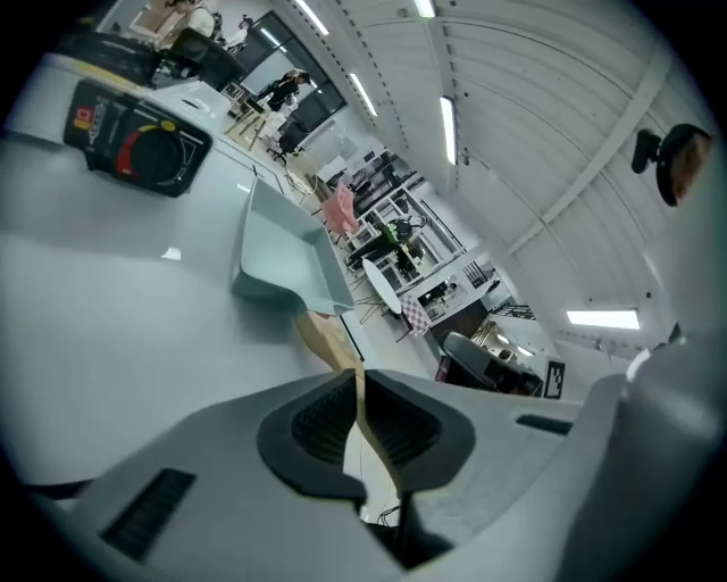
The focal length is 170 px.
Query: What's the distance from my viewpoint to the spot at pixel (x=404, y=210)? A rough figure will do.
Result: It's about 3.5 m away.
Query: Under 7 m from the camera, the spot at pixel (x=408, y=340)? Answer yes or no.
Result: Yes
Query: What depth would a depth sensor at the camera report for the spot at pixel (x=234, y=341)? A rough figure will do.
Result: About 0.1 m from the camera.
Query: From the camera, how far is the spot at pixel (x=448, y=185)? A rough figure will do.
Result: Roughly 3.3 m.
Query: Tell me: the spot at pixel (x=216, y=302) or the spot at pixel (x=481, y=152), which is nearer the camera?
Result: The spot at pixel (x=216, y=302) is closest.
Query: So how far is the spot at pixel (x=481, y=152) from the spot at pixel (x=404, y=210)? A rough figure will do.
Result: Around 1.9 m, point to point.
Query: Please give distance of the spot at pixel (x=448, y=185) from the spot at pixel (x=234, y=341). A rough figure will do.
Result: Straight line: 4.5 m.
